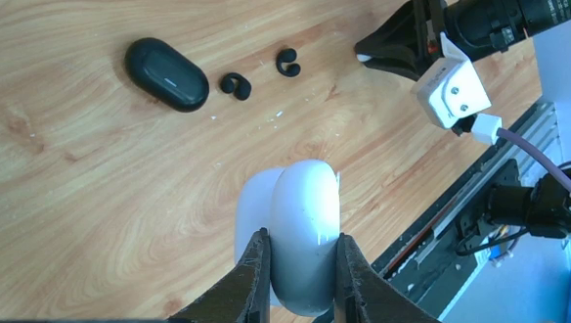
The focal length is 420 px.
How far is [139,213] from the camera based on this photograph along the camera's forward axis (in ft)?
1.094

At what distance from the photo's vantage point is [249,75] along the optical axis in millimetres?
393

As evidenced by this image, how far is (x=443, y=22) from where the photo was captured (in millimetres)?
363

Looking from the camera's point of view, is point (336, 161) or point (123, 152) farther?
point (336, 161)

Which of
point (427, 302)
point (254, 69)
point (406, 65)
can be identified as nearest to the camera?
point (254, 69)

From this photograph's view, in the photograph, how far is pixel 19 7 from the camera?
28.9cm

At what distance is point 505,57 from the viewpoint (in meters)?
0.689

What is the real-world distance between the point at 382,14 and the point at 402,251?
0.293 metres

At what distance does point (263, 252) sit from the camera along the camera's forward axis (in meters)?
0.125

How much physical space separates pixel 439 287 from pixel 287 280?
0.517 meters

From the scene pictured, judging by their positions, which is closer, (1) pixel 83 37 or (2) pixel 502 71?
(1) pixel 83 37

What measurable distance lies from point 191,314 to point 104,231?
264mm

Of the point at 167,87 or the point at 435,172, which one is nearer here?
the point at 167,87

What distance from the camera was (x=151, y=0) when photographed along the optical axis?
13.38 inches

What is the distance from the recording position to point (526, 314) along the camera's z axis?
2.487ft

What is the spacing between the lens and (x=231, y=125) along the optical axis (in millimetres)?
382

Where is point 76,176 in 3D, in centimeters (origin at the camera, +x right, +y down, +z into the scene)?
(-14.7, 1.1, 30.7)

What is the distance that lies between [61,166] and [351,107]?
11.53 inches

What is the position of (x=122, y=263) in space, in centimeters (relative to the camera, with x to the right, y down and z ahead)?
(-12.4, 7.9, 32.6)

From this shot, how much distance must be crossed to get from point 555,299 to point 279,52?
0.829m

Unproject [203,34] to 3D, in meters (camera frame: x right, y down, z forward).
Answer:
(-0.068, -0.105, 0.366)

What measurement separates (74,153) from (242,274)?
24.7 centimetres

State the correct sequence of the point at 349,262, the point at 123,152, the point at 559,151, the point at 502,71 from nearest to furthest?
the point at 349,262
the point at 123,152
the point at 502,71
the point at 559,151
